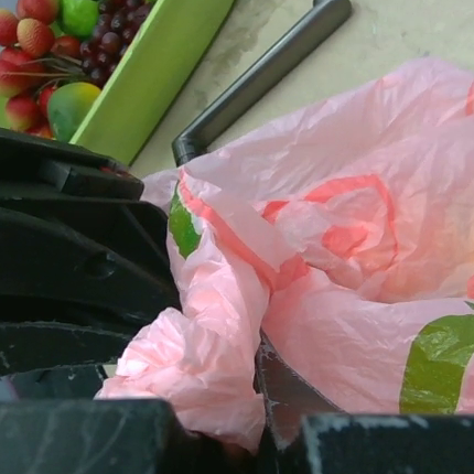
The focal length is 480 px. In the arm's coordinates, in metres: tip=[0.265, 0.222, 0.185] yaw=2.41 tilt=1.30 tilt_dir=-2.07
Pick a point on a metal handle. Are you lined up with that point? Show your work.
Metal handle: at (267, 64)
Spot straight below the gripper: (304, 355)
Offset right in the image ≈ -0.081 m
Offset up in the image ≈ 0.258 m
Image right, in the arm's axes = (cos(yaw), sin(yaw)) = (cos(2.41), sin(2.41)) = (-0.744, 0.668)
Image up, in the arm's axes = (-sin(yaw), cos(yaw)) = (-0.668, -0.744)
Move = offset right × image right + offset up × image up = -0.081 × (-0.744, 0.668) + 0.258 × (-0.668, -0.744) = (-0.112, -0.246) m
New position = tip + move = (0.265, 0.222) + (-0.112, -0.246) = (0.153, -0.024) m
Length of the move = √((-0.112)² + (-0.246)²) = 0.270 m
Lined up (within 0.02 m)? 0.270 ≥ 0.02, so no
